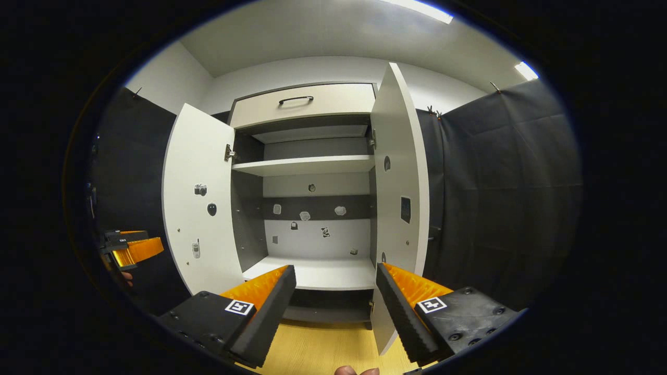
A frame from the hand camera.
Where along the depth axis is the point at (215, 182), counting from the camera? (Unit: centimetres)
42.6

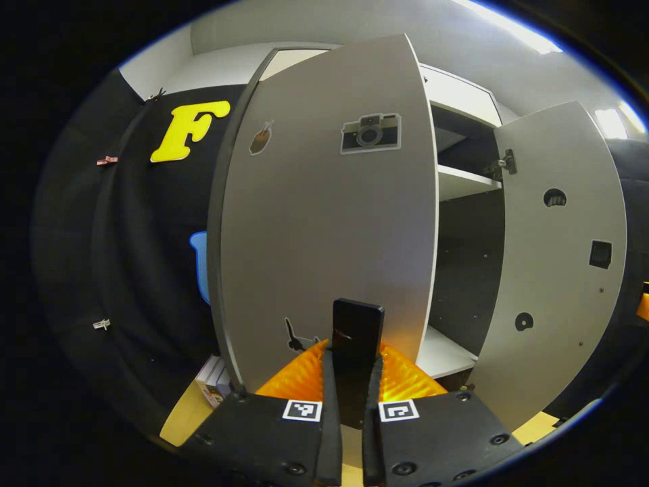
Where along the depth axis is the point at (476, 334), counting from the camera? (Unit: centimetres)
14.8

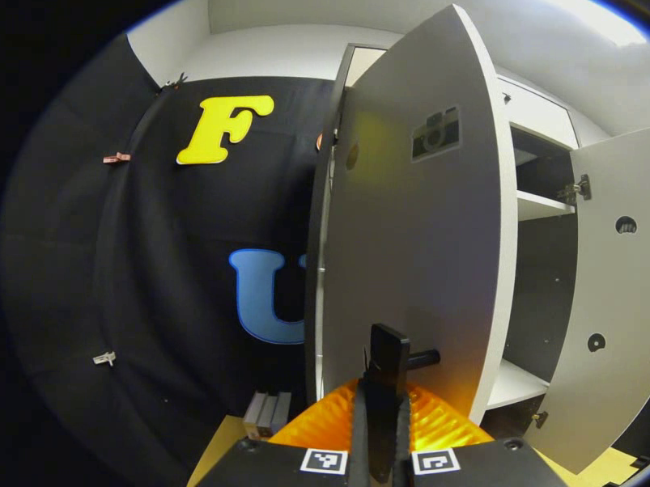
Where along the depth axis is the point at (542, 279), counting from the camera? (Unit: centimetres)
17.5

